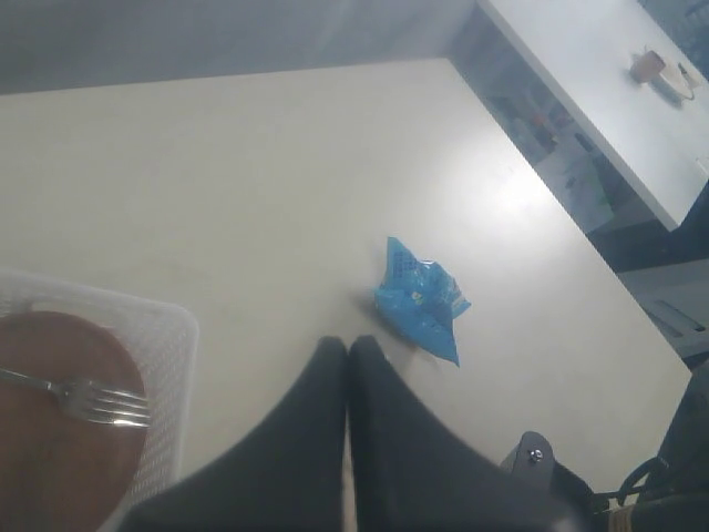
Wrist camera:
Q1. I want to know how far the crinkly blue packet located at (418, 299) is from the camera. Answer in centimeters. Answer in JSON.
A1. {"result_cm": 55}

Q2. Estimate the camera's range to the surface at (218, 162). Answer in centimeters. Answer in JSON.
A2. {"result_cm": 58}

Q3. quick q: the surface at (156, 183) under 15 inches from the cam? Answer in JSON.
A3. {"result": false}

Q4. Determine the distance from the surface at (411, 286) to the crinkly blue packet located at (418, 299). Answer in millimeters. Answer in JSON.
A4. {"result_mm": 20}

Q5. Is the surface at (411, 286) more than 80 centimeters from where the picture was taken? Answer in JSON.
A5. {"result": false}

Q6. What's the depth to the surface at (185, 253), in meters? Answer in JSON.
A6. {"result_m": 0.50}

